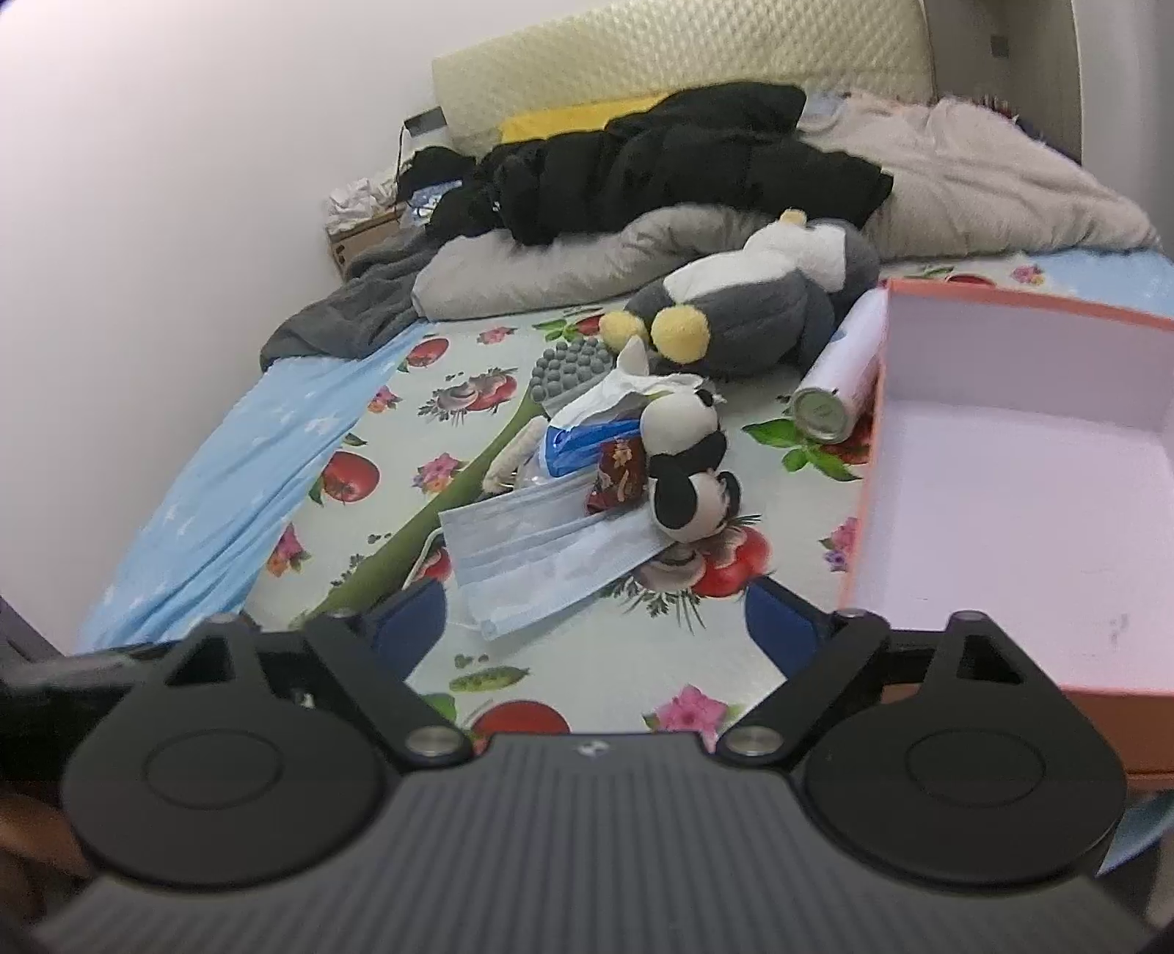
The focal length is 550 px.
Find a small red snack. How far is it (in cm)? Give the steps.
Pixel: (621, 478)
Endpoints: (617, 438), (617, 507)
Span in pixels = 507 - 438 = 69 px
Actual span: about 5.1 cm
Distance from the camera = focal length * actual span / span in pixels = 550 * 5.1 / 69 = 40.7 cm
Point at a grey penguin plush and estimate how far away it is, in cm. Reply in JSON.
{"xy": [739, 312], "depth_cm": 43.6}
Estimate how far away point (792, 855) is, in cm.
4.1
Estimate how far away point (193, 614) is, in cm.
45.1
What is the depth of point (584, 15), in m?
1.438
